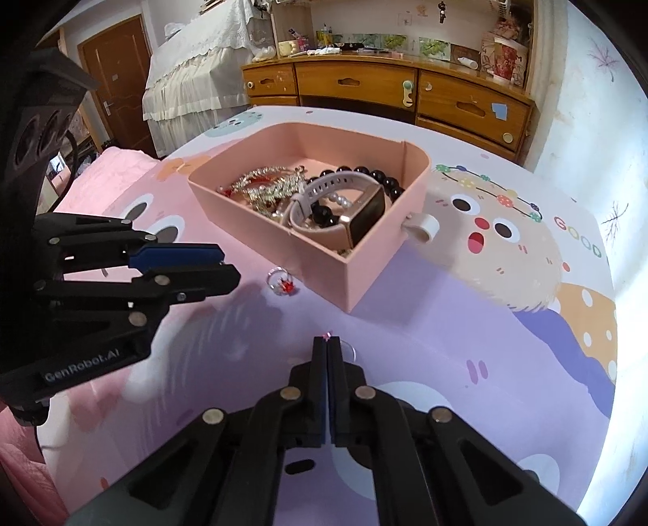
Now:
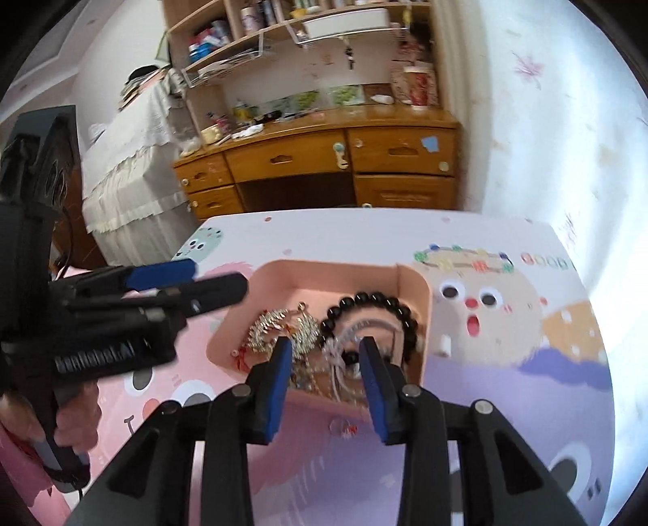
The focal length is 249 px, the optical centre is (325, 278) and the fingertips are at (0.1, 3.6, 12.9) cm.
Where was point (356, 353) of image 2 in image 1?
[327, 208]
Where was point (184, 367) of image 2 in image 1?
[172, 204]
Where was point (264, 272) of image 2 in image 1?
[275, 131]
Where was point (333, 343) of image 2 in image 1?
[304, 185]
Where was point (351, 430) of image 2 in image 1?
[287, 290]
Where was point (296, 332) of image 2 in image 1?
[279, 181]
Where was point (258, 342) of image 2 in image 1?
[242, 184]
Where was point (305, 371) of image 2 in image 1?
[270, 213]
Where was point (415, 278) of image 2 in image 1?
[420, 159]
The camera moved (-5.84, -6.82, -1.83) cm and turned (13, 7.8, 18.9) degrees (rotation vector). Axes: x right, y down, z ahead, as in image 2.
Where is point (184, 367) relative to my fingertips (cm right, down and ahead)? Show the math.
In image 1: (172, 204)
Lens distortion: too large to triangulate
Depth ~ 23.9 cm
Right of the camera ~ -16.2 cm
Down from the camera ~ 10.2 cm
From the fingertips = (right, down, depth) - fingertips = (-16.2, 10.2, 23.9) - (0.1, 3.6, 12.9) = (-16.3, 6.6, 11.0) cm
Would the fingertips close on that exact spot? no
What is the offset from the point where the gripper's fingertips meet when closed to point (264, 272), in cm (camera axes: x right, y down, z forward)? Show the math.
In image 1: (275, 131)
Lens distortion: too large to triangulate
Depth ~ 26.3 cm
Right of the camera = (x - centre x) * depth / focal length = (264 - 325) * 26.3 / 249 = -6.4 cm
Down from the camera = (y - centre y) * depth / focal length = (272 - 278) * 26.3 / 249 = -0.6 cm
From the fingertips = (right, down, depth) - fingertips = (-6.4, -0.6, 26.3) - (0.1, 3.6, 12.9) = (-6.5, -4.2, 13.4) cm
Would the fingertips close on that exact spot? no
